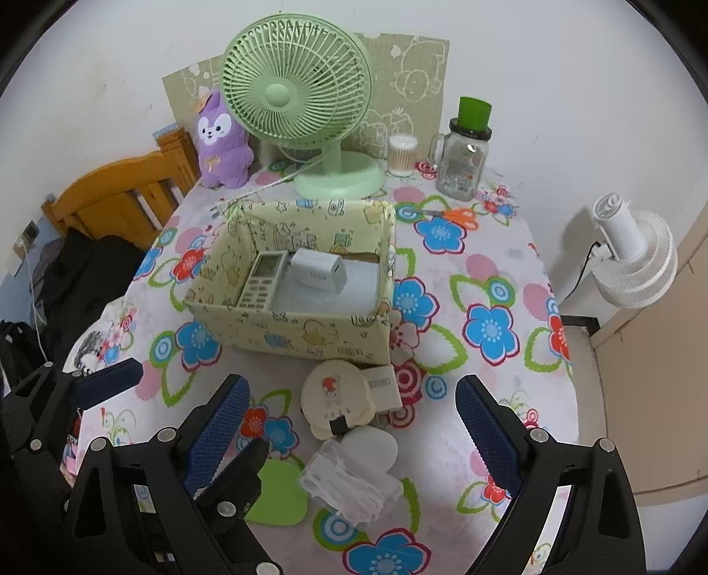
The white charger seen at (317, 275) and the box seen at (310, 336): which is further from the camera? The farther one is the white charger.
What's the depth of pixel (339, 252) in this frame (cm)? It's 35 cm away.
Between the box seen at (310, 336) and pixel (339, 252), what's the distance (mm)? They're about 153 mm apart.
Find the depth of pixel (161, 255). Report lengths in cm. 41 cm from the camera.
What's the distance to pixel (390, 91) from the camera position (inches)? Roughly 16 in.
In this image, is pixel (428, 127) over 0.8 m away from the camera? nope
